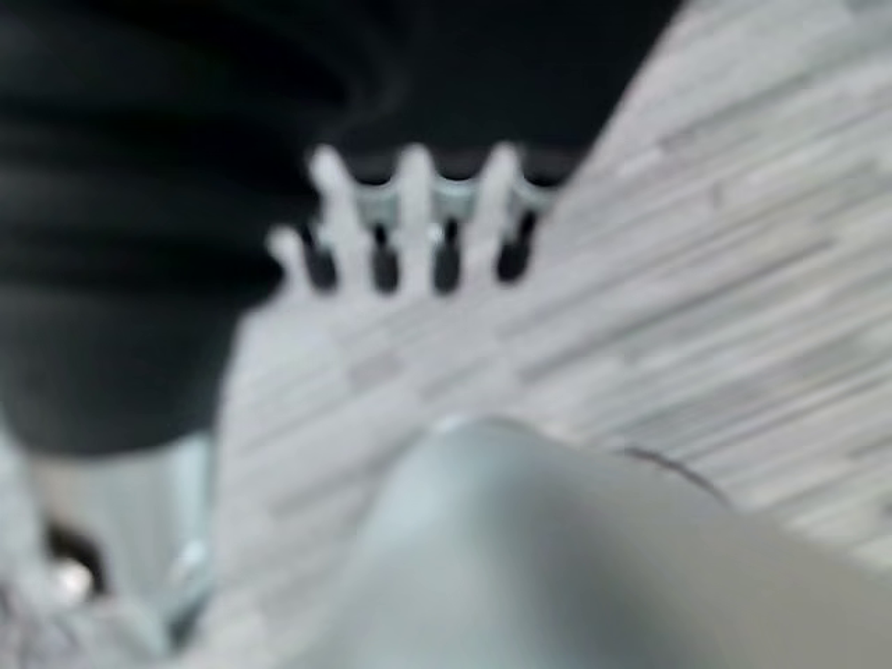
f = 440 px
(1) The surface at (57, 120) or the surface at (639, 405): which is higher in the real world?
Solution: the surface at (57, 120)
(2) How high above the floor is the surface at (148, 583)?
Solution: approx. 19.9 inches
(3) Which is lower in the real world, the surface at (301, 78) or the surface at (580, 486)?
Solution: the surface at (580, 486)
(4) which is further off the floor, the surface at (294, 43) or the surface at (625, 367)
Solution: the surface at (294, 43)
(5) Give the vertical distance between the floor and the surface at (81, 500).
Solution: approx. 21.1 inches
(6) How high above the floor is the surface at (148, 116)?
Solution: approx. 22.7 inches
